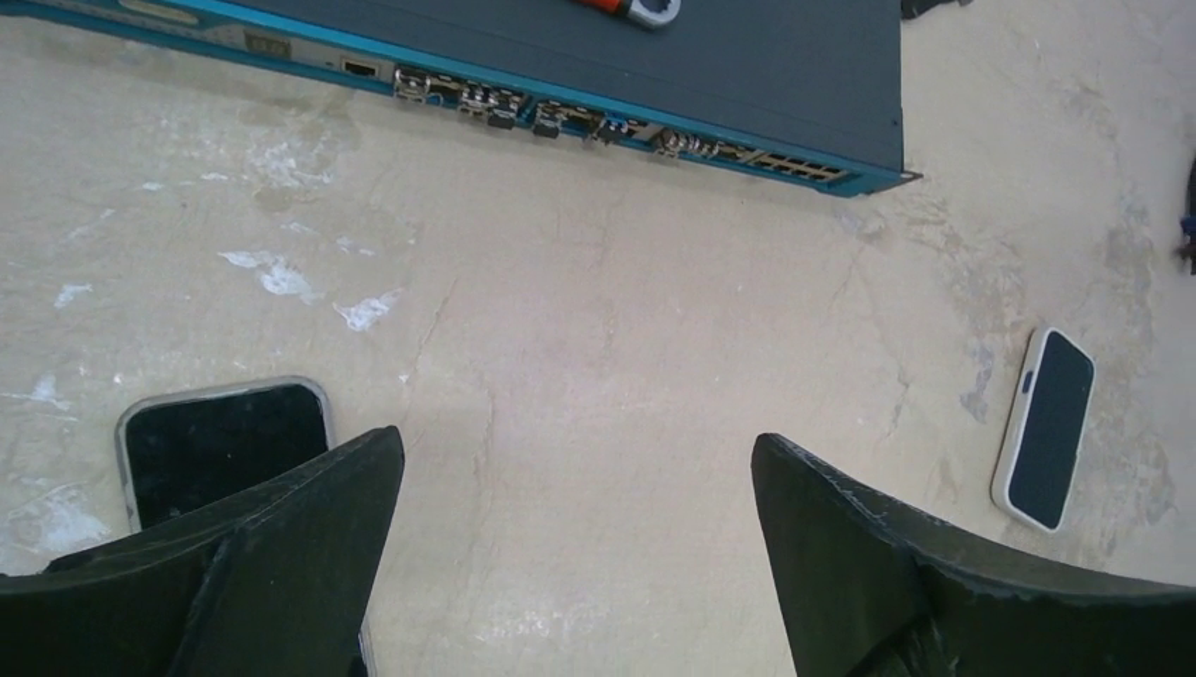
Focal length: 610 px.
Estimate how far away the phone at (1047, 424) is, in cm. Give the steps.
Real size ≈ 15.2 cm
Edge pixels: (1022, 521), (1070, 339)
Size in the image = √((1070 - 1022)² + (521 - 339)²) = 188 px
Depth = focal length × real size / size in the image = 610 × 15.2 / 188 = 49.3 cm
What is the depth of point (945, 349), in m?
0.439
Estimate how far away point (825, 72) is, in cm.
34.6
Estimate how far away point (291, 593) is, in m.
0.096
